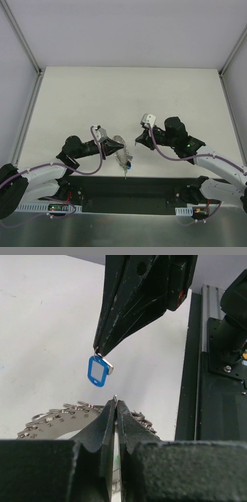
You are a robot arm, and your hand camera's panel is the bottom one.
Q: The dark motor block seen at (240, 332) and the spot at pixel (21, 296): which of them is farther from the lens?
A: spot at pixel (21, 296)
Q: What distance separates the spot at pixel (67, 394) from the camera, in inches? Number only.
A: 12.5
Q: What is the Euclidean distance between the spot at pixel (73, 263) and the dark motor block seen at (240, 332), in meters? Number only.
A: 0.521
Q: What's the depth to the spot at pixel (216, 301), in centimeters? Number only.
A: 59.9
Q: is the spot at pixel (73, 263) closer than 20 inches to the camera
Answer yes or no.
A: no
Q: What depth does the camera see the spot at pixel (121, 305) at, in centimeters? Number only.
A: 16.7
